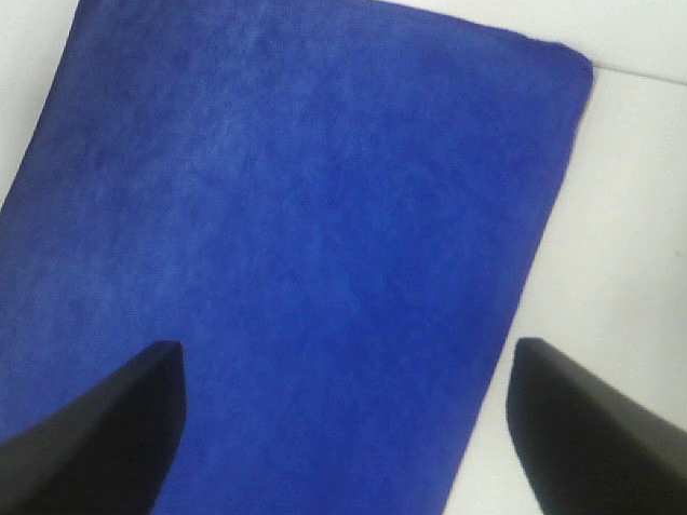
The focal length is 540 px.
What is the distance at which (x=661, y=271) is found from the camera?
0.275 metres

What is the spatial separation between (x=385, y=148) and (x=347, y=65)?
6.0 cm

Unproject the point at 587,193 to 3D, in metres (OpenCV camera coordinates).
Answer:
(0.129, -0.034, 0.288)

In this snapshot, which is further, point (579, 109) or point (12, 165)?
point (12, 165)

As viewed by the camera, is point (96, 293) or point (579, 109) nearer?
point (579, 109)

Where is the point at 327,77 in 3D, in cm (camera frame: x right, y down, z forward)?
(-1.0, -11.3, 33.6)

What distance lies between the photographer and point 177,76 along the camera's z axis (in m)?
0.366

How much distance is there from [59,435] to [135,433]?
18 mm

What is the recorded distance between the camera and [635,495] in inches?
2.96

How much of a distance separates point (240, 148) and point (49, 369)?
0.194m

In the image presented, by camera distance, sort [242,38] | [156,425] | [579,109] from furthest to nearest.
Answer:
[242,38] > [579,109] > [156,425]

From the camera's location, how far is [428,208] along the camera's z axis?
310 millimetres

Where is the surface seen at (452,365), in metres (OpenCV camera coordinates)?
(0.059, 0.059, 0.296)

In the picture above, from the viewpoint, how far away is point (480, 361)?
293 mm

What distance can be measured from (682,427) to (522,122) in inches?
6.82

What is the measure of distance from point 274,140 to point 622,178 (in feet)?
0.659

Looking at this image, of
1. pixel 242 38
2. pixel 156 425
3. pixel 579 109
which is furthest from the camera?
pixel 242 38

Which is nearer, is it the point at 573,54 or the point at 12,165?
the point at 573,54

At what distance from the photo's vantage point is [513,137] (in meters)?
0.301

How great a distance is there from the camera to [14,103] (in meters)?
0.399

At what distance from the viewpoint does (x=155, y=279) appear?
351mm

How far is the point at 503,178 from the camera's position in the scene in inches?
11.82

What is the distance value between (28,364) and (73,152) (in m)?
0.147
